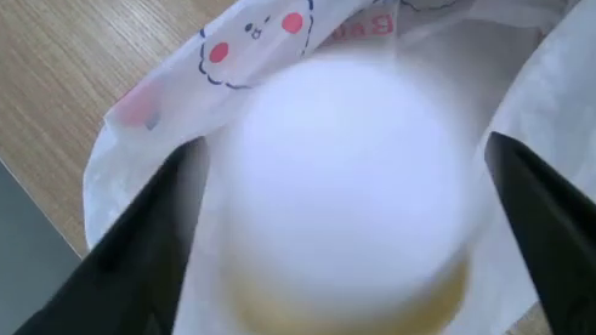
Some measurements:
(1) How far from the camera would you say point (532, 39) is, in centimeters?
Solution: About 26.3 centimeters
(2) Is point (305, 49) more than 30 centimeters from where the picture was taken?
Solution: No
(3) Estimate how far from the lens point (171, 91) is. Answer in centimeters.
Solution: About 18.2 centimeters
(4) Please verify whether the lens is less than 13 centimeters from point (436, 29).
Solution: No
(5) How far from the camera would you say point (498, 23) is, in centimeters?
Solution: About 27.2 centimeters
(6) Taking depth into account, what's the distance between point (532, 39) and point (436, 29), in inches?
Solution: About 2.6 inches
